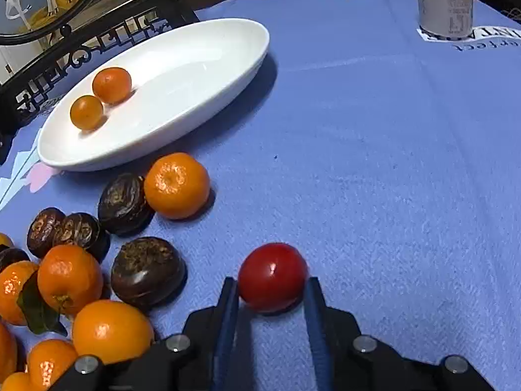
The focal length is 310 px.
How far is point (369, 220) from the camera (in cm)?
14.8
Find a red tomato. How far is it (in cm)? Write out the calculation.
Position in the image: (273, 274)
Edges: (252, 251), (292, 304)
Size in pixels = sqrt((292 - 252)**2 + (304 - 251)**2) = 66 px
Real size ~ 2.7 cm
Distance from the camera = focal length * real size / size in pixels = 310 * 2.7 / 66 = 12.7 cm
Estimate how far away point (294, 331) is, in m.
0.124
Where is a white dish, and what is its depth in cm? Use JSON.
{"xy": [188, 72], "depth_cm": 29.8}
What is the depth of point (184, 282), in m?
0.151
